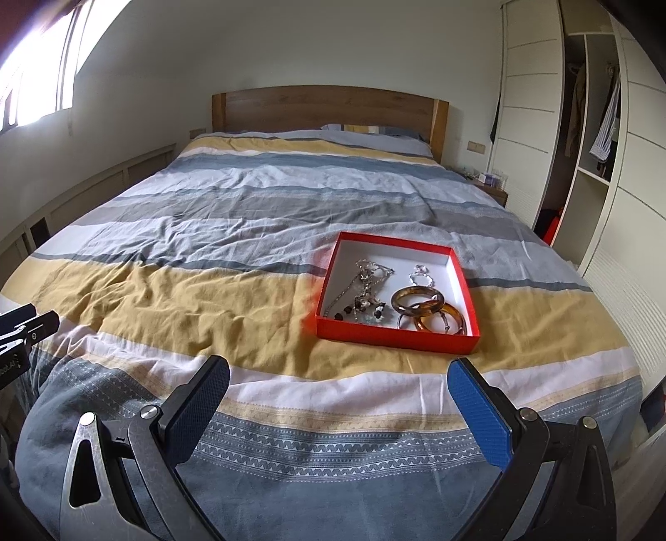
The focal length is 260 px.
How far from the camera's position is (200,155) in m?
1.233

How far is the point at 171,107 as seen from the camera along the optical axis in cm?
149.9

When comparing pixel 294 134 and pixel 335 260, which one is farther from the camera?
pixel 294 134

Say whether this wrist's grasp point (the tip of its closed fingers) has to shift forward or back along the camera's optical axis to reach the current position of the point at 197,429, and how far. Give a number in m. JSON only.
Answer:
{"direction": "back", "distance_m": 0.059}

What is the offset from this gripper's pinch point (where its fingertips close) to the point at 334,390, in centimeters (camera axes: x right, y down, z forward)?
(-0.6, 6.8, 10.7)

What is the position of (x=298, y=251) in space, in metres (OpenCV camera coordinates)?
(-0.073, -0.057, 0.453)

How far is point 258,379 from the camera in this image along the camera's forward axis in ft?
0.817

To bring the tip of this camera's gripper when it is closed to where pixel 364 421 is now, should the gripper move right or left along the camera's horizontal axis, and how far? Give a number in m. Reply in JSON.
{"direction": "right", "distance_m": 0.023}

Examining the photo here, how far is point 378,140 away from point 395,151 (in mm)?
147

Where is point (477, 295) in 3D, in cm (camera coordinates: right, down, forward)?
(22.9, 1.9, 38.2)

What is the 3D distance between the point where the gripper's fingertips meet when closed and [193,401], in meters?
0.078

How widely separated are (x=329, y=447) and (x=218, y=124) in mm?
2263

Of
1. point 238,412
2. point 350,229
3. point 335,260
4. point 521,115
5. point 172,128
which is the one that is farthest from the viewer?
point 172,128

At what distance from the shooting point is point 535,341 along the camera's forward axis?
0.299 meters

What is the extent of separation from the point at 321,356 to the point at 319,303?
0.064m

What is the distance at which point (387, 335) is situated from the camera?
289 millimetres

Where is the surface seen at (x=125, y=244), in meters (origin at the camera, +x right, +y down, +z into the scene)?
(-0.489, -0.090, 0.432)

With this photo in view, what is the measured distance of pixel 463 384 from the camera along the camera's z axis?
0.090 meters

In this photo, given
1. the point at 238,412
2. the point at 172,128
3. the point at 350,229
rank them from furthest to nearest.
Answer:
the point at 172,128
the point at 350,229
the point at 238,412

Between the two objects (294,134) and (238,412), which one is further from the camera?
(294,134)

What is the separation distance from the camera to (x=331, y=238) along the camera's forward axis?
1.627ft

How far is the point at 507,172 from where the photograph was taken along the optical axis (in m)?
1.555

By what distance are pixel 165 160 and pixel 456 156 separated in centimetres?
252.9

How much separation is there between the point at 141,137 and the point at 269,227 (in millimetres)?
1870

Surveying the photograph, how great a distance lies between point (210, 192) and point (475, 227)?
2.608 ft

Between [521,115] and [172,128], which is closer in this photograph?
[521,115]

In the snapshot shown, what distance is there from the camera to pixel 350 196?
2.321ft
